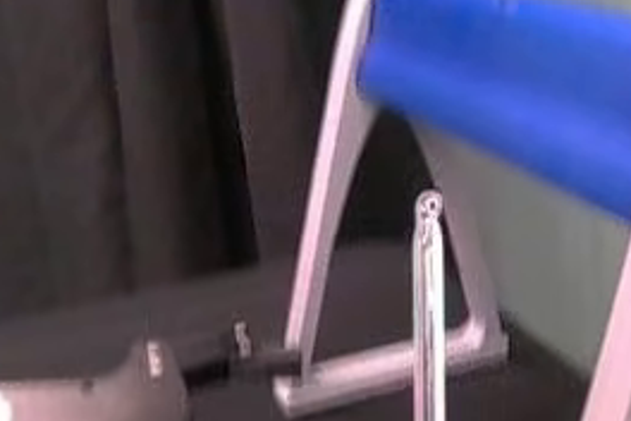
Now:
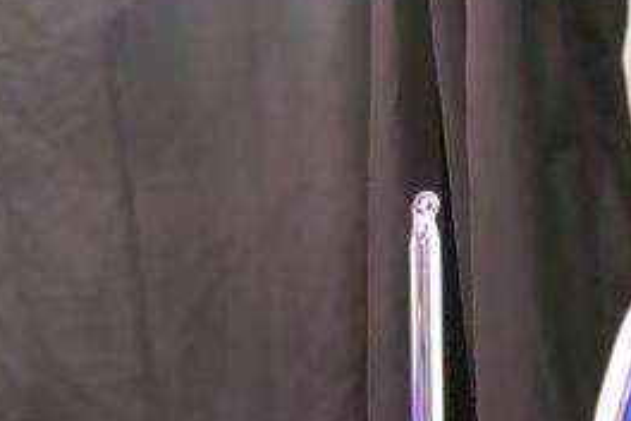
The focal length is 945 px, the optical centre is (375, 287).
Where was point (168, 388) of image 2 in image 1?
out of view
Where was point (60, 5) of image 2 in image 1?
out of view
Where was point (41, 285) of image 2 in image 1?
out of view
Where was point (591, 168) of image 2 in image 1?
out of view
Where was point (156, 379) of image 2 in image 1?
out of view
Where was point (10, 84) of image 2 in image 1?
out of view
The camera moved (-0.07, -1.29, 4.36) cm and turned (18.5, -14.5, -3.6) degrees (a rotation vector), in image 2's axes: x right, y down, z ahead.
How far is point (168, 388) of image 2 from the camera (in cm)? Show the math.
In image 1: out of view, so can't triangulate
Depth ≈ 127.3 cm
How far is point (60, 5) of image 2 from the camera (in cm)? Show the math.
In image 1: out of view, so can't triangulate
Depth ≈ 125.9 cm
